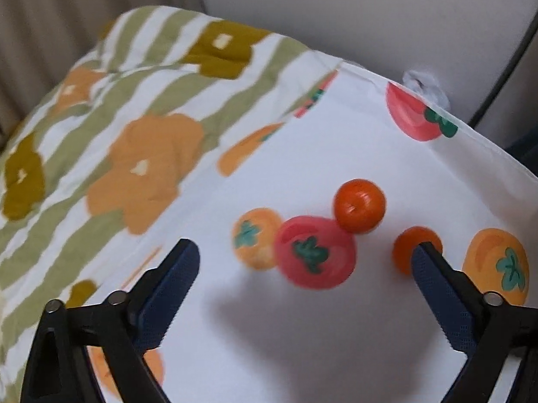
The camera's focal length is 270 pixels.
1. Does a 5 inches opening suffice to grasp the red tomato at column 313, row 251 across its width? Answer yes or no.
Yes
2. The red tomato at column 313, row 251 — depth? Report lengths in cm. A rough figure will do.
The red tomato at column 313, row 251 has a depth from the camera of 19 centimeters.
